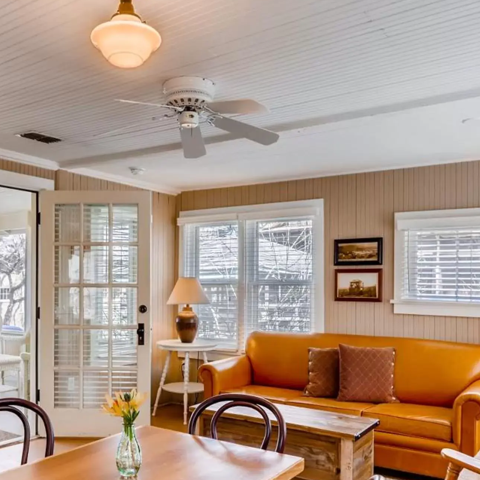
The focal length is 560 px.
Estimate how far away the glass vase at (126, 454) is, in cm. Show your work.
Opposite edges: (125, 424), (130, 478)
Actual size: about 17.0 cm
Size in pixels = sqrt((130 - 125)^2 + (478 - 424)^2) = 54 px
Depth = focal length * actual size / size in pixels = 560 * 17.0 / 54 = 176.3 cm
